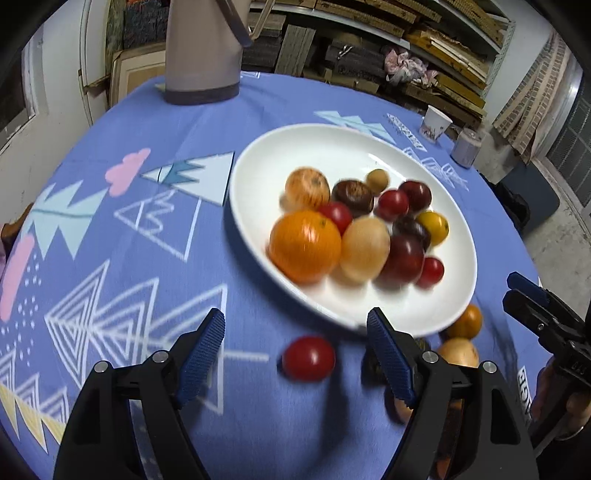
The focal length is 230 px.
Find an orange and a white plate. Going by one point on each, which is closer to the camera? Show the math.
Orange: pixel (304, 242), depth: about 13.1 cm
White plate: pixel (341, 152), depth: about 26.7 cm
Comparison: 13.1 < 26.7
Answer: orange
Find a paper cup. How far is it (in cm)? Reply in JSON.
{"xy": [436, 120], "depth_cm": 40.7}
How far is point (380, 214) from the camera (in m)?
0.218
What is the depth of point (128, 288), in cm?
13.4
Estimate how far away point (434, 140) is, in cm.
45.0
